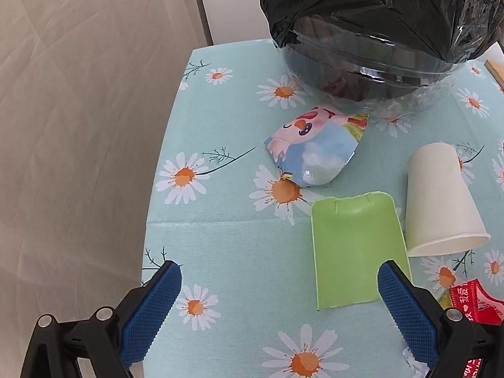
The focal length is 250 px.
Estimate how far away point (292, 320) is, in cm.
17.8
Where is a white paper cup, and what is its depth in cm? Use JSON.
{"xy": [443, 221], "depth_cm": 14.5}
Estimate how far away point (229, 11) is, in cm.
100.0
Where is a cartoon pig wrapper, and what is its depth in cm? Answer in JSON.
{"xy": [311, 150], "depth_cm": 20.7}
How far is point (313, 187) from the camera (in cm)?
22.8
